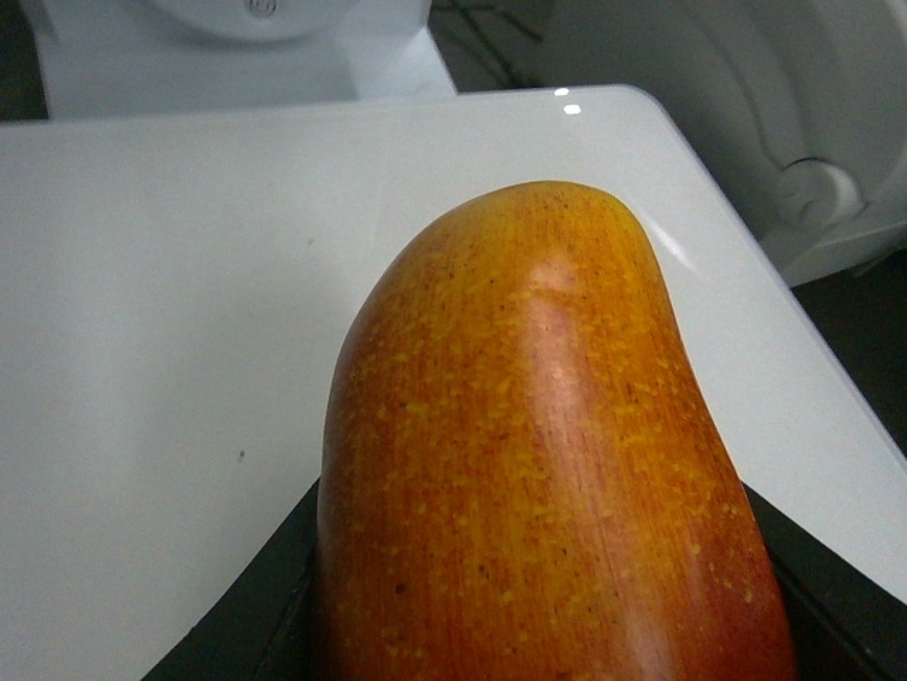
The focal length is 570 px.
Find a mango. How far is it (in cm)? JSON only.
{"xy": [539, 454], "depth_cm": 6.0}
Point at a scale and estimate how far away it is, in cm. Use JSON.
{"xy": [158, 312], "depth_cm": 16.8}
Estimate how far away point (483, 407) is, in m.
0.062
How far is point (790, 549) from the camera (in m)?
0.074
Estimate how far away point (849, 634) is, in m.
0.063
